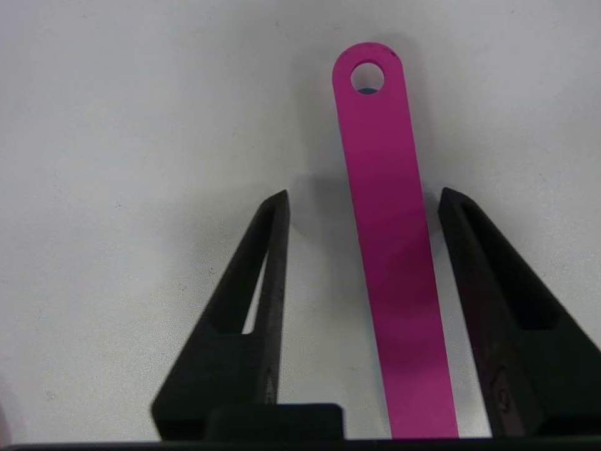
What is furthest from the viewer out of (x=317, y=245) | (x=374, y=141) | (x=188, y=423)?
(x=317, y=245)

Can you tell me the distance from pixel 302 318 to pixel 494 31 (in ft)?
0.341

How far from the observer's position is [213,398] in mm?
66

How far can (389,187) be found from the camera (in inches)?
4.19

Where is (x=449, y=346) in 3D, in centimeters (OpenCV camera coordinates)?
(4.7, 3.8, 12.3)

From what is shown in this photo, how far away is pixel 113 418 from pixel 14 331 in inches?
1.77

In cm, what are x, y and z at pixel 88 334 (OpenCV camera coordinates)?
(-7.0, 3.6, 14.1)

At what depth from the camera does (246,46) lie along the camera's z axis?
123 mm

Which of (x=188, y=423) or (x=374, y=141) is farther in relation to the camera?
(x=374, y=141)

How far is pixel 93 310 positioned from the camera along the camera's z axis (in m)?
0.140

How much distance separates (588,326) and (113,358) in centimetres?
15.3

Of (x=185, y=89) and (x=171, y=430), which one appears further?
(x=185, y=89)

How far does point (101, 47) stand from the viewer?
131mm

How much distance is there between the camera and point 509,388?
70 millimetres

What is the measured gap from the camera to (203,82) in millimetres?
127

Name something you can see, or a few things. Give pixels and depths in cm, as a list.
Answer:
- long pink strip (392,250): 10.8 cm

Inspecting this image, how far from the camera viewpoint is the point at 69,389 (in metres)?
0.144

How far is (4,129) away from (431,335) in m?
0.148
